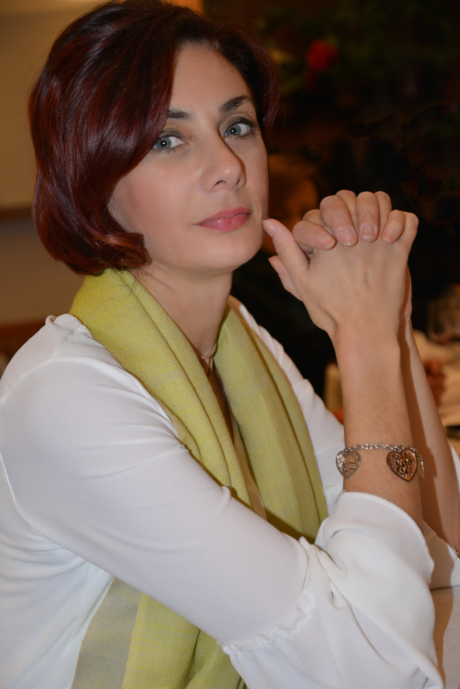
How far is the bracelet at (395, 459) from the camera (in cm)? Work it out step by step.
Edges: (335, 460), (423, 464)
True size ≈ 6.4 cm
Size in the image = √((423 - 335)² + (464 - 460)²) = 88 px
Focal length ≈ 1190 px
Depth = focal length · true size / size in the image = 1190 · 6.4 / 88 = 86.5 cm
